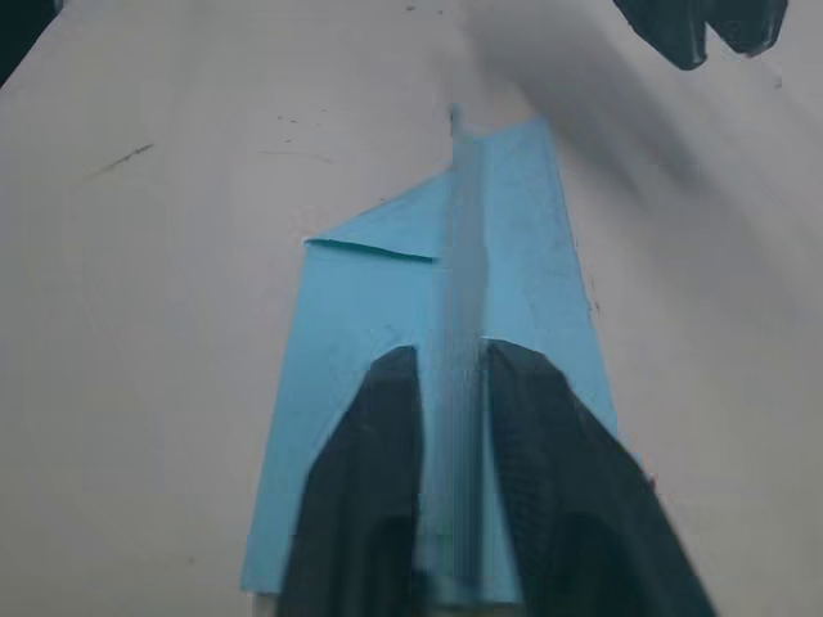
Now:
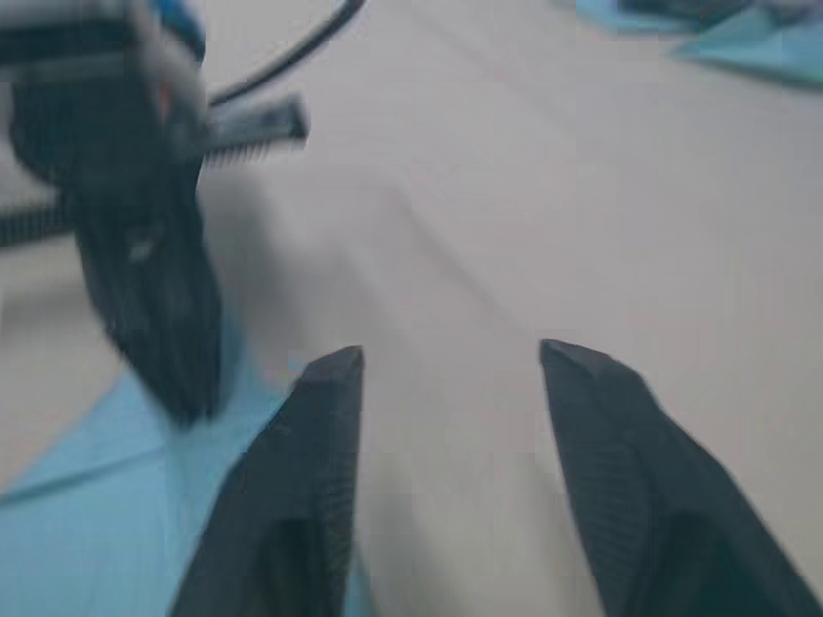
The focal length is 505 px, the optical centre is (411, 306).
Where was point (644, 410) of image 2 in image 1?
on the gripper
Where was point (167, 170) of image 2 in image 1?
out of view
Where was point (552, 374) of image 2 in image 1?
on the gripper
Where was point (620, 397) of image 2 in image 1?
on the gripper
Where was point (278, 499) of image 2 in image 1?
on the gripper
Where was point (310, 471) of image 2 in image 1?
on the gripper
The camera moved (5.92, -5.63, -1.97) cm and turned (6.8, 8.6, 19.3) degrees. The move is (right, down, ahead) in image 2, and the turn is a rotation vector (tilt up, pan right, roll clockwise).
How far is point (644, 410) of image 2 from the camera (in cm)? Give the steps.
Match in image 1: it moves with the camera, so can't triangulate
Depth by eye ≈ 6.9 cm
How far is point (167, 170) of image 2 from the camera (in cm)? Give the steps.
Match in image 1: out of view, so can't triangulate
Depth by eye ≈ 14.0 cm
